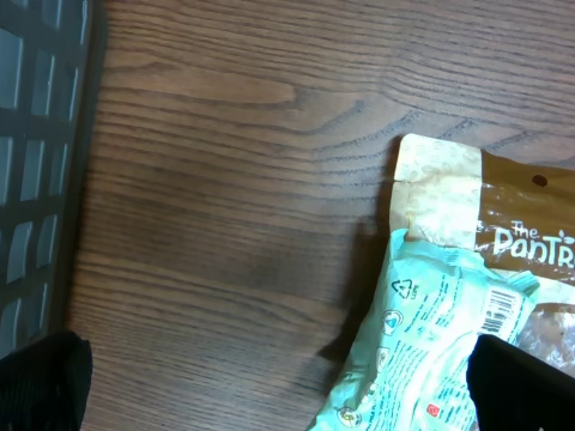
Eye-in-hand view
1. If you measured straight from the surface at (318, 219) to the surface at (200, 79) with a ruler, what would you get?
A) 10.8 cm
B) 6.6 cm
A
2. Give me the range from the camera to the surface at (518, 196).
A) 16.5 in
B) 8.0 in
B
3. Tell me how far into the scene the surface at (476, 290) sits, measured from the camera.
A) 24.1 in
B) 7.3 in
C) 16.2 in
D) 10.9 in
B
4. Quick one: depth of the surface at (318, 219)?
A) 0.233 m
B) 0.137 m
A
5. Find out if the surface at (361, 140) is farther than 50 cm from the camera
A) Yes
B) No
B
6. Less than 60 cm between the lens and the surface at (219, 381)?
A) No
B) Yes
B
